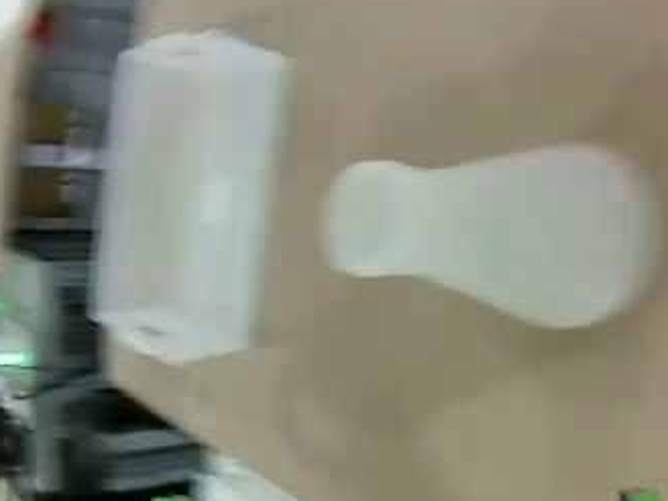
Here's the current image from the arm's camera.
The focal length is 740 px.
sensor-to-spot at (216, 145) distance	61.1cm
the spot at (355, 178) depth	31.3cm
the spot at (1, 210) camera distance	158.1cm
further back: the spot at (479, 365) or the spot at (117, 206)	the spot at (117, 206)
the spot at (479, 365) distance from the spot at (355, 178)	20.2cm
est. distance the spot at (618, 316) to the spot at (1, 210)	151.2cm
viewer distance to the spot at (618, 316)	38.9cm
